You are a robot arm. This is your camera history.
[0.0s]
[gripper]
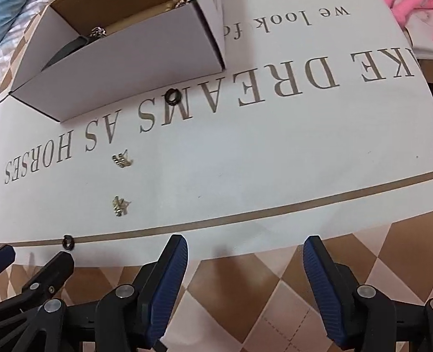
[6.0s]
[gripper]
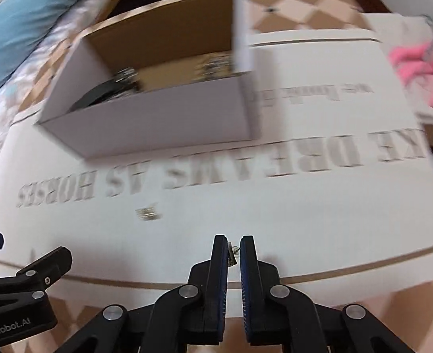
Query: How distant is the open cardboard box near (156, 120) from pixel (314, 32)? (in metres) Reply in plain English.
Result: ~0.202 m
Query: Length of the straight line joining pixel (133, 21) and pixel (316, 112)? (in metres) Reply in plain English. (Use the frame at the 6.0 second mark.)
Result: Straight line: 0.196 m.
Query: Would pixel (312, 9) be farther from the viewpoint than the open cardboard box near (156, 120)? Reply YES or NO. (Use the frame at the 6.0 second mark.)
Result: YES.
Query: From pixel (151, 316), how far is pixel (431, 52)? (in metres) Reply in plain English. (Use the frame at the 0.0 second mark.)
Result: About 0.627 m.
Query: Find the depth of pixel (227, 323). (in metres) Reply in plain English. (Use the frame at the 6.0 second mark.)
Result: About 0.142 m from the camera.
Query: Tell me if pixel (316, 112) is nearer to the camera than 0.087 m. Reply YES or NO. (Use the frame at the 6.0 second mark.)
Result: NO.
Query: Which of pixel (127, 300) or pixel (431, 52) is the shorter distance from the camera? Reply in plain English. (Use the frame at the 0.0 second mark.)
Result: Pretty sure it's pixel (127, 300).
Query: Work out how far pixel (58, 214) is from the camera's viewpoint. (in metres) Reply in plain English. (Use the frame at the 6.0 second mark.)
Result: Approximately 0.209 m.
